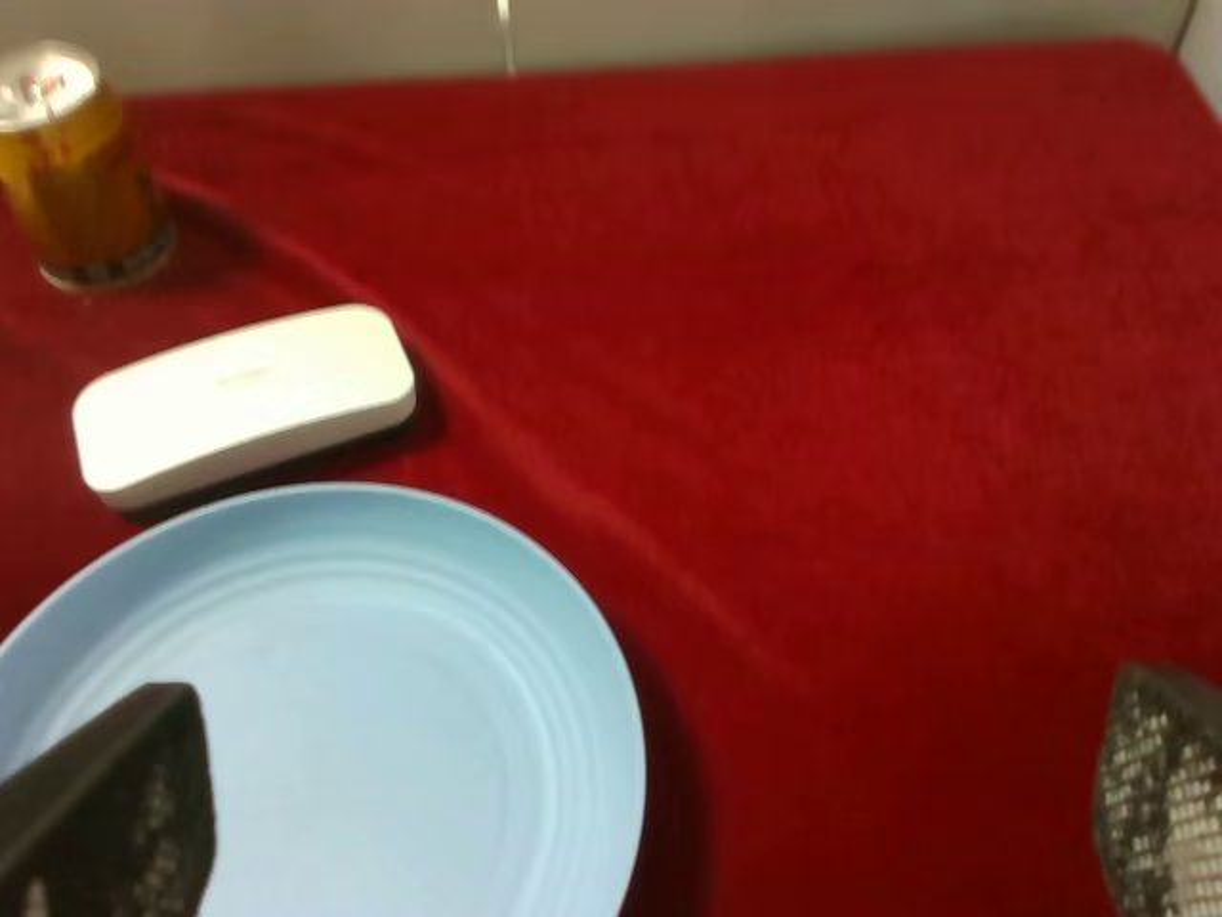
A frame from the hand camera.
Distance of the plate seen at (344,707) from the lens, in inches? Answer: 15.7 in
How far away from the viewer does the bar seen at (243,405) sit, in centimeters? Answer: 45.0 cm
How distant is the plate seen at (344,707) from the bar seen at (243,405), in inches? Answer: 5.0 in
